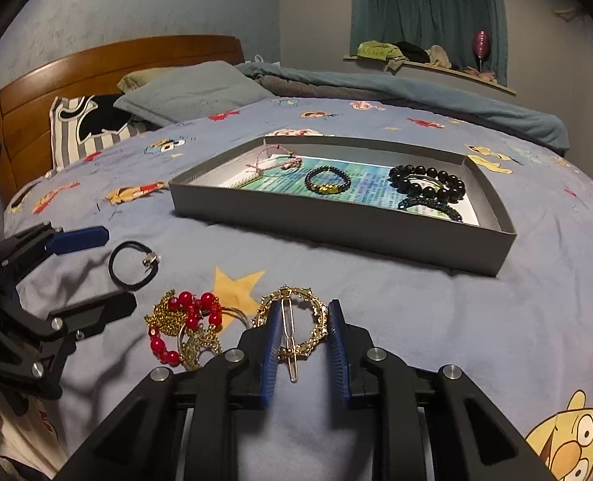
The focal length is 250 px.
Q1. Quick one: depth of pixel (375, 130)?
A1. Somewhere near 19.5 in.

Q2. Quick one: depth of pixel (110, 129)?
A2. Somewhere near 26.3 in.

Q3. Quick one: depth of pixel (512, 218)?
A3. Somewhere near 7.3 in.

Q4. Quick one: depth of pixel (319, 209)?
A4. Somewhere near 6.2 in.

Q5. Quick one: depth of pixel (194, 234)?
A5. Somewhere near 7.6 in.

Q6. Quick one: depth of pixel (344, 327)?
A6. Somewhere near 3.7 in.

